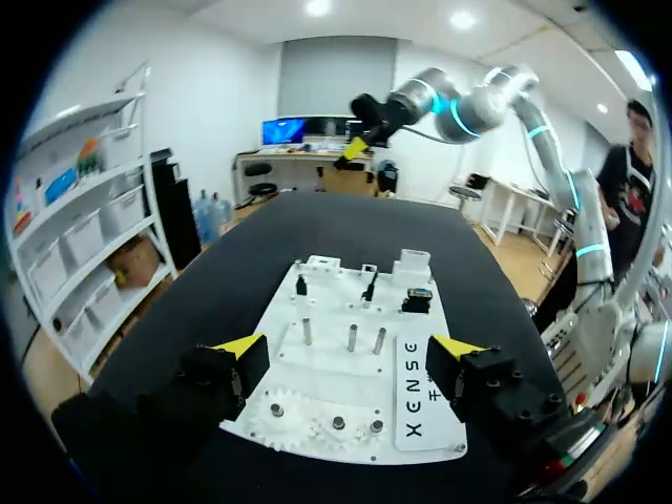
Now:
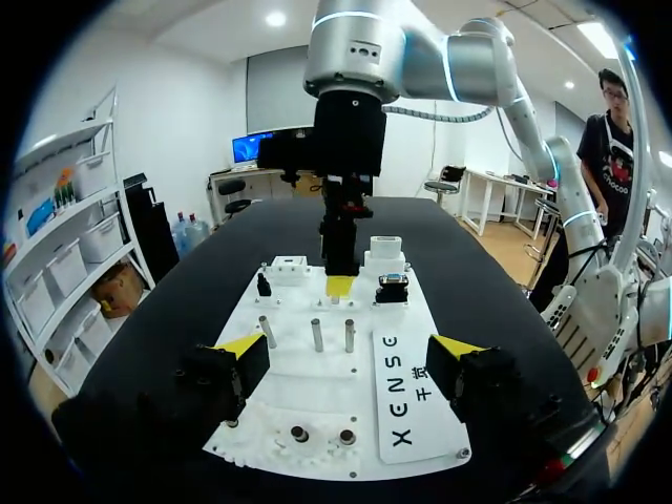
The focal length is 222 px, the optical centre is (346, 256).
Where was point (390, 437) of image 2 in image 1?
[404, 429]
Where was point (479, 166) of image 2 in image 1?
[504, 177]
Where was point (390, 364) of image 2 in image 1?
[409, 367]
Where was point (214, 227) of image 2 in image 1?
[235, 206]
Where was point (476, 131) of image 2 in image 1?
[505, 142]
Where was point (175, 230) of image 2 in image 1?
[197, 207]
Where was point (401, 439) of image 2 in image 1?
[413, 431]
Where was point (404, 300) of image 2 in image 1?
[426, 312]
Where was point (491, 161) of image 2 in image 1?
[517, 172]
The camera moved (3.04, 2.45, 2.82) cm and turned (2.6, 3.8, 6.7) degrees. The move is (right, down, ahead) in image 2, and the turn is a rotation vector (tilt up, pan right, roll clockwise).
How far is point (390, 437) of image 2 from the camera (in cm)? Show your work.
In image 1: (404, 429)
Lens distortion: too large to triangulate
Estimated depth: about 12.6 cm
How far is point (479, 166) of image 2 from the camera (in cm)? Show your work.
In image 1: (504, 177)
Lens distortion: too large to triangulate
Estimated depth: about 238.9 cm
